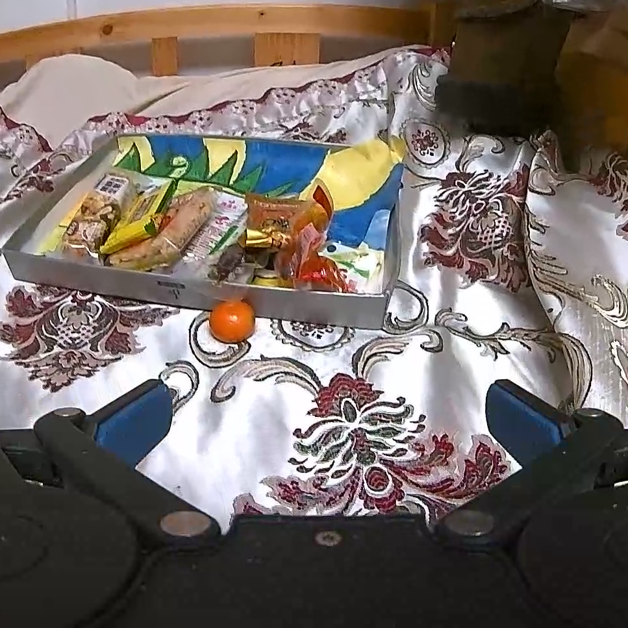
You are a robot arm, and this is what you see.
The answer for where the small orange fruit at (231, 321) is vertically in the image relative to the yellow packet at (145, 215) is down.
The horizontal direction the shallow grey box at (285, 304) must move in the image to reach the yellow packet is left.
